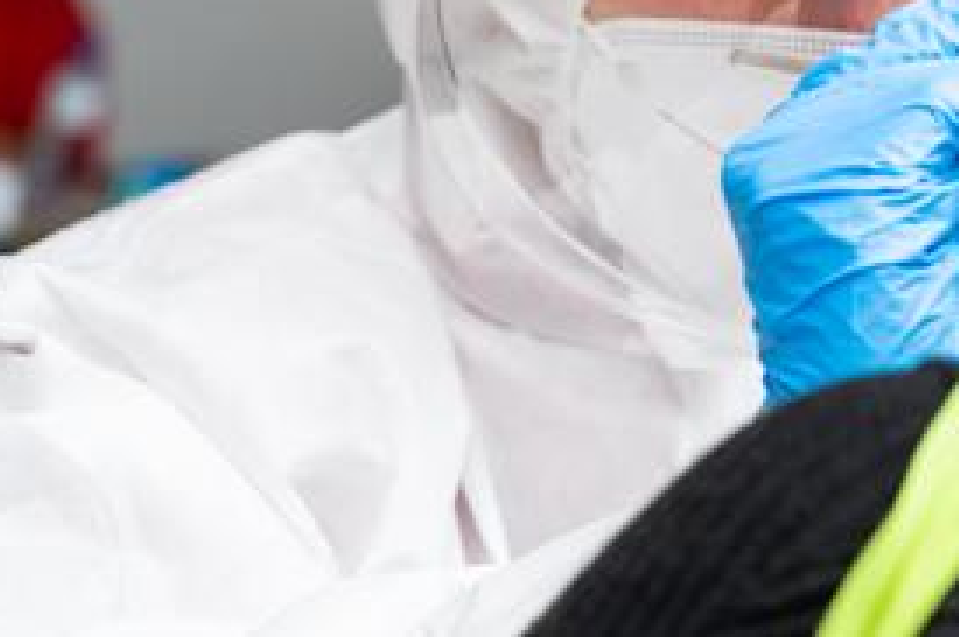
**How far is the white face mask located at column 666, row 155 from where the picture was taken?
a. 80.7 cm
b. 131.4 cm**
b. 131.4 cm

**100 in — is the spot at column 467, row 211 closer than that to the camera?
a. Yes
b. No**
a. Yes

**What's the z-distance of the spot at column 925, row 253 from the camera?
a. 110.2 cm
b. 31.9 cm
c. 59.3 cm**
a. 110.2 cm

